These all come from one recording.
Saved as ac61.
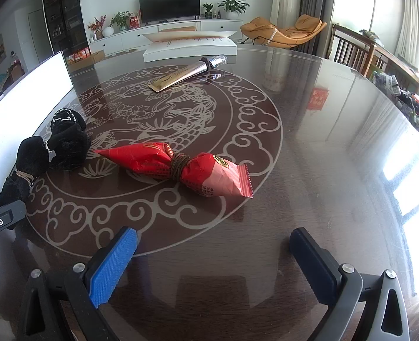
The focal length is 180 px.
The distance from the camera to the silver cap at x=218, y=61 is 260 millimetres.
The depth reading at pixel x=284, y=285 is 89 millimetres.
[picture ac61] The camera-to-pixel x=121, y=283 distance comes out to 90 millimetres.
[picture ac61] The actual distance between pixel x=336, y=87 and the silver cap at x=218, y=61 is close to 243 millimetres.
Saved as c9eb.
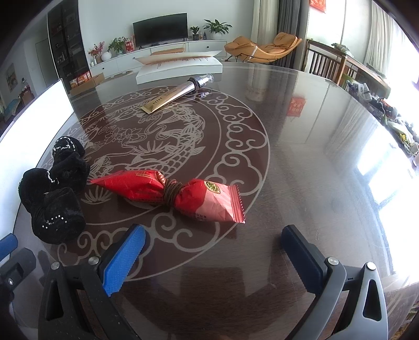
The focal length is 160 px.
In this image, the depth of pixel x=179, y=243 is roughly 107 millimetres.
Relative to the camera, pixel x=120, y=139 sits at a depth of 177 millimetres.
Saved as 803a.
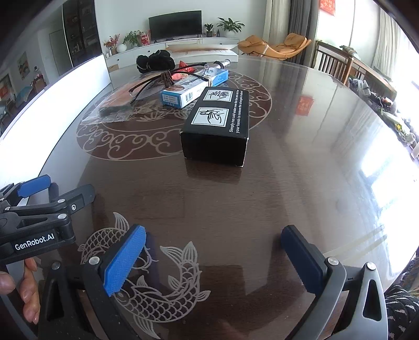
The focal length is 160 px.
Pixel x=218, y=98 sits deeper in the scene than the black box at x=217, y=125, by 28 millimetres.
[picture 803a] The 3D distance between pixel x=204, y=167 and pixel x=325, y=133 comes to 189 millimetres.
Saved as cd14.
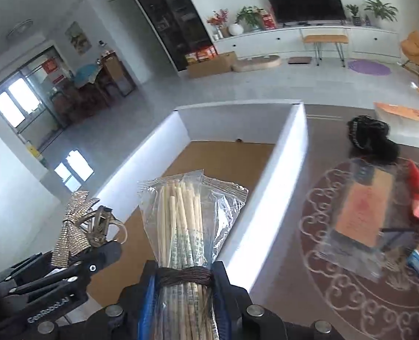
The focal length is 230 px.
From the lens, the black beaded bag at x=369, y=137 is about 351 millimetres away.
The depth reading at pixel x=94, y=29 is 3496 millimetres.
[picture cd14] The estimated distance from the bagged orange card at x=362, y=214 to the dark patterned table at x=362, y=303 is 130 millimetres.
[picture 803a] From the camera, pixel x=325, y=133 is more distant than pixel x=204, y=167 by 39 millimetres.
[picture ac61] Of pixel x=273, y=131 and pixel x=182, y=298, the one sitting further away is pixel x=273, y=131.
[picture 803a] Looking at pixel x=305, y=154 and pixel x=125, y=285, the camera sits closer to pixel x=125, y=285.
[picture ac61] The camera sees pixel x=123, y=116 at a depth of 195 millimetres.
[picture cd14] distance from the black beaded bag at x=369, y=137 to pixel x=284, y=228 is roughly 250 millimetres
